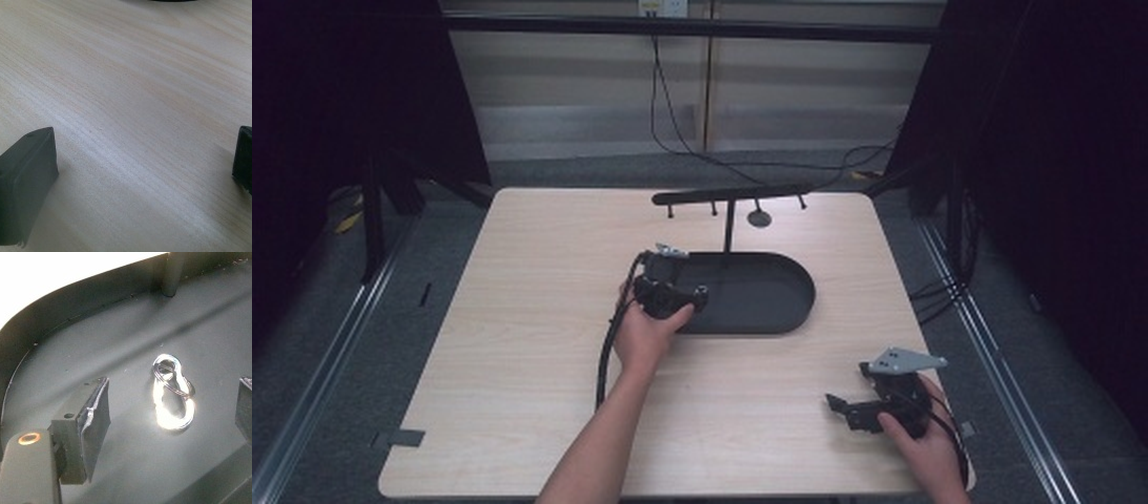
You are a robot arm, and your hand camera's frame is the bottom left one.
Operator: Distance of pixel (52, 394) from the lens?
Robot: Roughly 143 millimetres
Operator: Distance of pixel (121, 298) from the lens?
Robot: Roughly 178 millimetres
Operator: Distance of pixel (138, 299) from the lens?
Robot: Roughly 180 millimetres
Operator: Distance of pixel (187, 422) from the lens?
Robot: Roughly 137 millimetres
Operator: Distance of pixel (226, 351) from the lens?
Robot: Roughly 163 millimetres
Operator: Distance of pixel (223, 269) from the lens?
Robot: Roughly 203 millimetres
